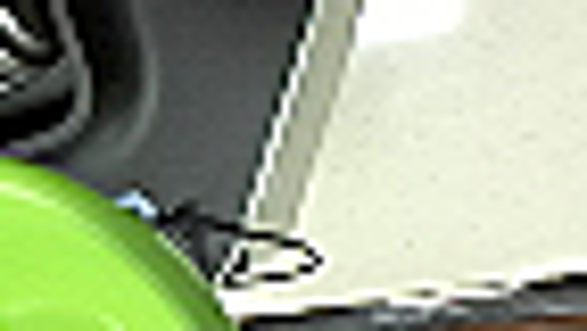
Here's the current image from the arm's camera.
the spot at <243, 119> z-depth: 44cm
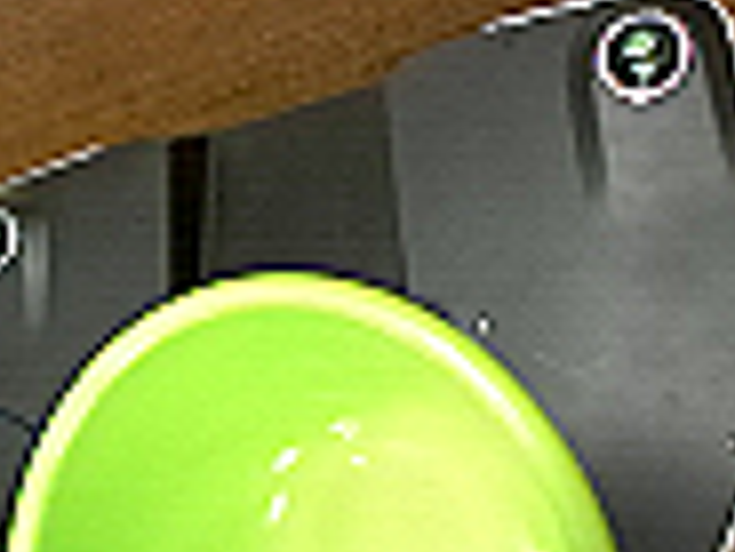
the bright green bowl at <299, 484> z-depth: 17cm
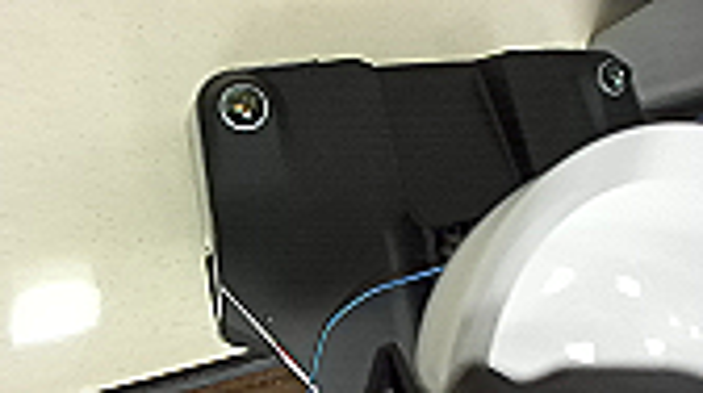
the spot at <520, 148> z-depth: 53cm
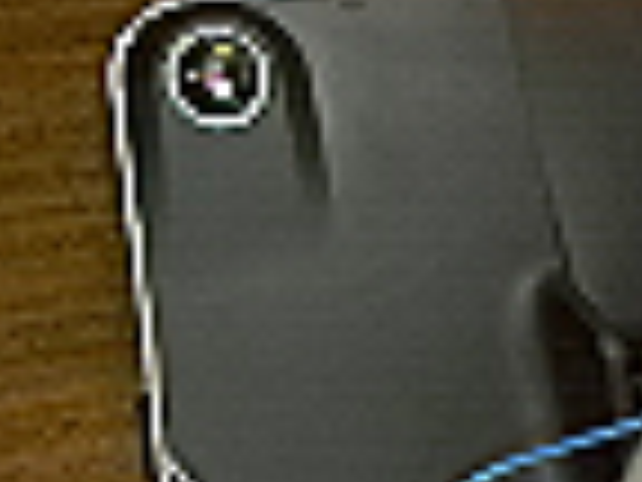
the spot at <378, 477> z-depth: 40cm
